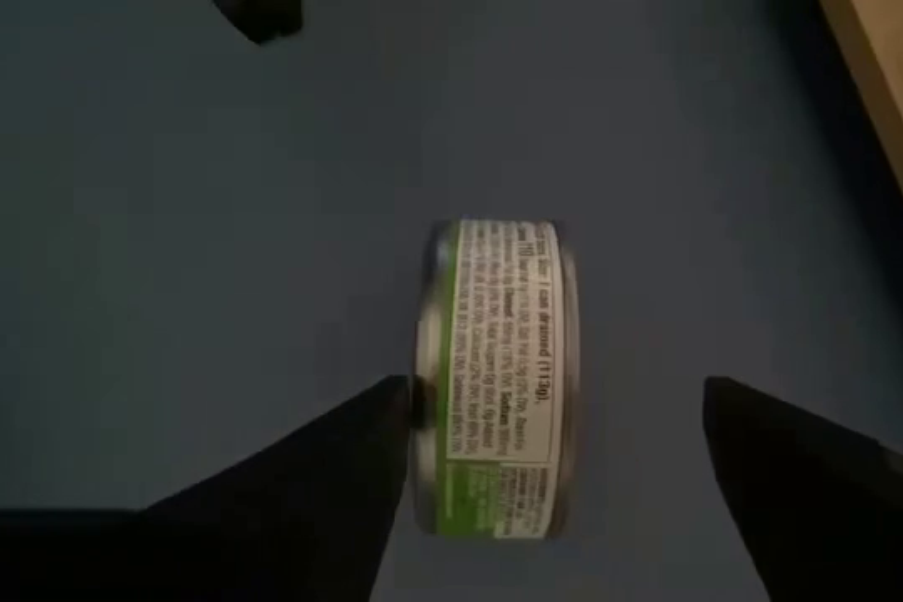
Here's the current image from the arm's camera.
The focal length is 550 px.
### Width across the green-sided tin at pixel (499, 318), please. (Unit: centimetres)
My estimate is 3.2 cm.

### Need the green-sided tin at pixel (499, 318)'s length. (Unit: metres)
close to 0.072 m

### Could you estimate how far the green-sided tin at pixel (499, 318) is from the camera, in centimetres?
11.4 cm, roughly.

